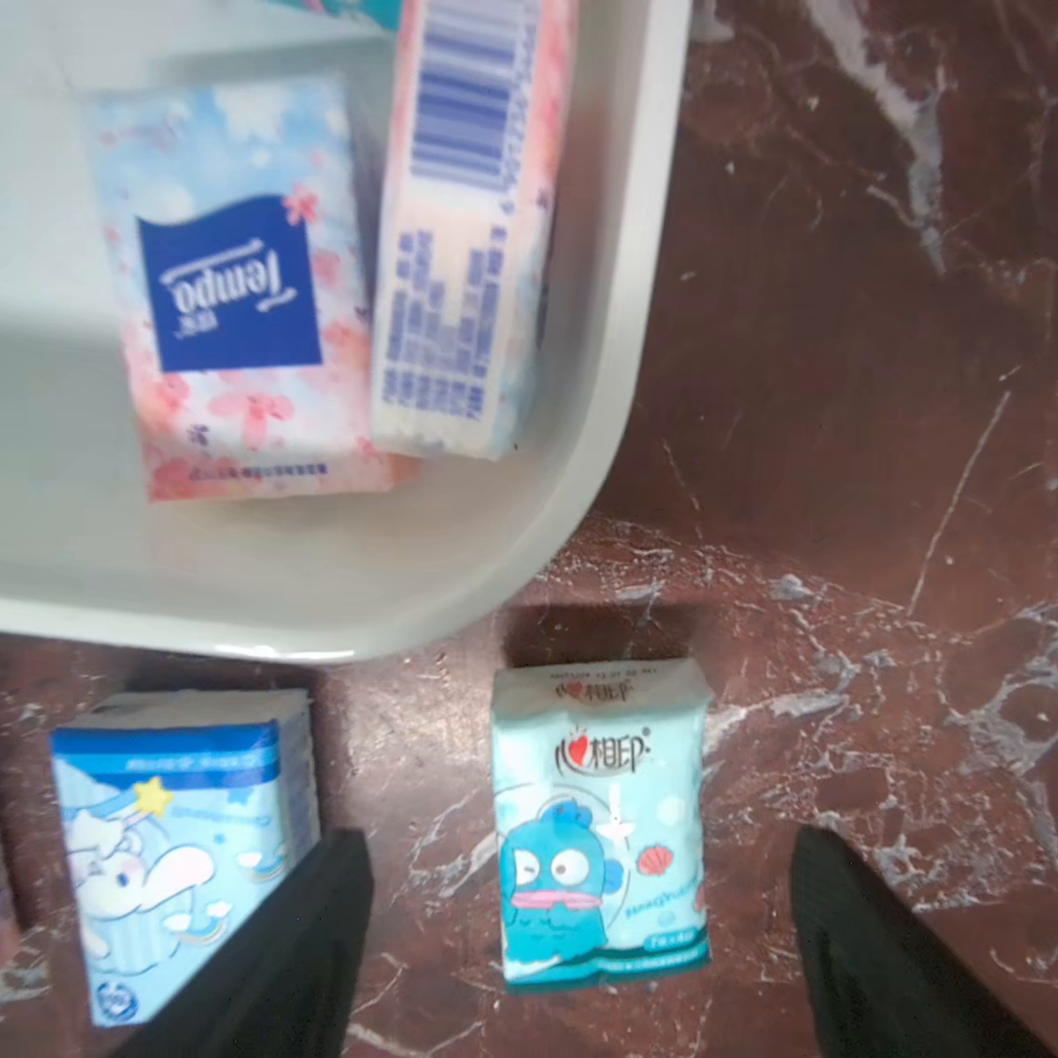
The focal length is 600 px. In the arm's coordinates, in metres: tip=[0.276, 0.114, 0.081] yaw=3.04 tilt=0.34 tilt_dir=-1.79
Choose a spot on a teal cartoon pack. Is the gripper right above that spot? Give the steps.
Teal cartoon pack: at (598, 823)
Where the gripper would land: (574, 733)
Gap right in the picture ≈ 0.005 m
Gap up in the picture ≈ -0.022 m
Picture right, in the arm's axes = (cos(yaw), sin(yaw)) = (cos(3.04), sin(3.04)) = (-0.995, 0.101)
Picture up, in the arm's axes = (-sin(yaw), cos(yaw)) = (-0.101, -0.995)
Move = gap right · picture right + gap up · picture up = 0.005 · (-0.995, 0.101) + (-0.022) · (-0.101, -0.995) = (-0.003, 0.022) m
New position = tip + move = (0.276, 0.114) + (-0.003, 0.022) = (0.273, 0.136) m
Distance to move = √((-0.003)² + 0.022²) = 0.022 m
Lined up (within 0.02 m)? 0.022 ≥ 0.02, so no
